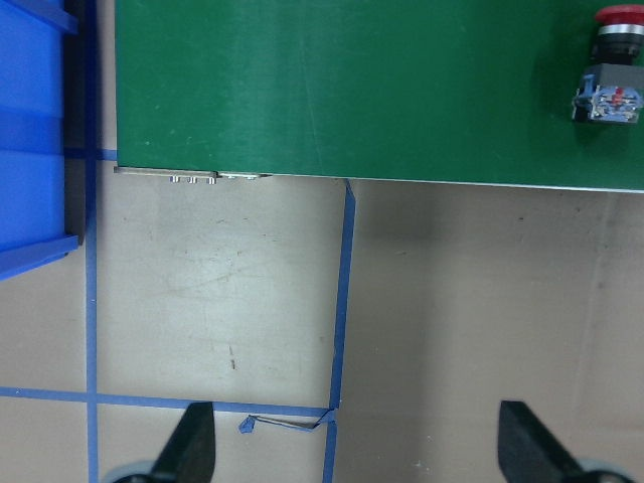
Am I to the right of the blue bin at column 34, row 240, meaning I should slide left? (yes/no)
yes
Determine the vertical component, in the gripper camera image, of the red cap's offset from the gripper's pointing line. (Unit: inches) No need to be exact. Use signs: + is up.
+8
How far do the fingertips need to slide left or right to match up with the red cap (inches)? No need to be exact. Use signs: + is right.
+7
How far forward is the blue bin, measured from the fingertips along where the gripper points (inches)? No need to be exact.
9
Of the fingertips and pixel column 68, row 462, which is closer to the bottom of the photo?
pixel column 68, row 462
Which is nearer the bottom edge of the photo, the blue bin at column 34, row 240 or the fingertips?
the fingertips
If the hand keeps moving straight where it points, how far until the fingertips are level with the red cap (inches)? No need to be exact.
7
